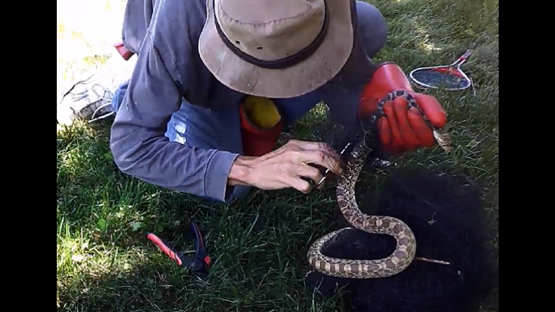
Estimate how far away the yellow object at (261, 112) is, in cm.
146.4
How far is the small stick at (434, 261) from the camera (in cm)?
143.1
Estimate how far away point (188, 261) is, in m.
1.615
